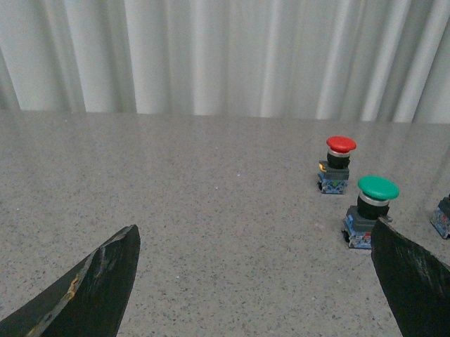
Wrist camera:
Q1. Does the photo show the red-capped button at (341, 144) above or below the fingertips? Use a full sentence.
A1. In the photo, the red-capped button at (341, 144) is above the fingertips.

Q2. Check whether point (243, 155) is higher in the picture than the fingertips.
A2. Yes.

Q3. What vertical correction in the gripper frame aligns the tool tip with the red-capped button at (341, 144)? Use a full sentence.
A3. For the arm to point straight at the red-capped button at (341, 144), its up/down shift in the gripper's own frame is 83 mm down.

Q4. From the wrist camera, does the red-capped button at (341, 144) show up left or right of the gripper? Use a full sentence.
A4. Horizontally, the red-capped button at (341, 144) is offset from the gripper to the right.

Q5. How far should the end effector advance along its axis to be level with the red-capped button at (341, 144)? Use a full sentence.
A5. The axial distance from the jaws to the red-capped button at (341, 144) is 261 mm.

